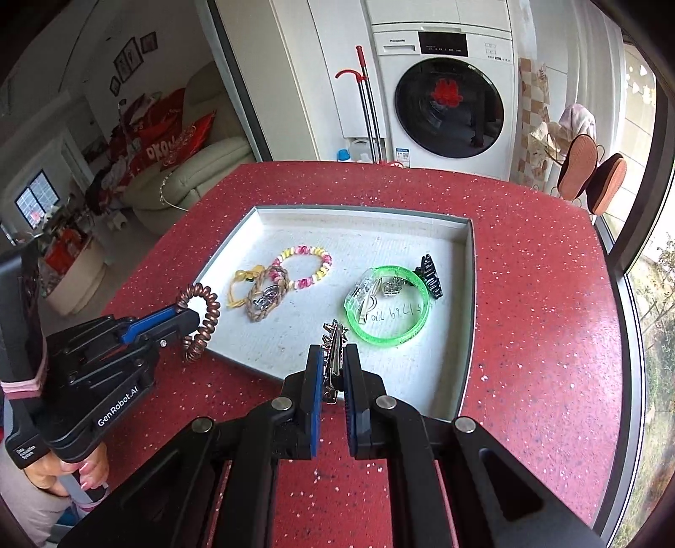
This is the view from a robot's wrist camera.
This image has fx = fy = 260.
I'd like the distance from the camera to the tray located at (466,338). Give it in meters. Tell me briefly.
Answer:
The tray located at (466,338) sits about 0.181 meters away.
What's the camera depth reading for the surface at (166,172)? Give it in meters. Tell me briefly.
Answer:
The surface at (166,172) sits about 1.121 meters away.
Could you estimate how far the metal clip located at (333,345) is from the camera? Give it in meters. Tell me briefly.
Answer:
Maybe 0.129 meters.
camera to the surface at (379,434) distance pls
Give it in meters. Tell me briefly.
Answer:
Roughly 0.068 meters.
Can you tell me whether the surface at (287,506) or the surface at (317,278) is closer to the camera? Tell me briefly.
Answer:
the surface at (287,506)
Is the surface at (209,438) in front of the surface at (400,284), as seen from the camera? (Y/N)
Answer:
Y
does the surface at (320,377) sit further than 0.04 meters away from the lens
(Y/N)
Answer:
Y
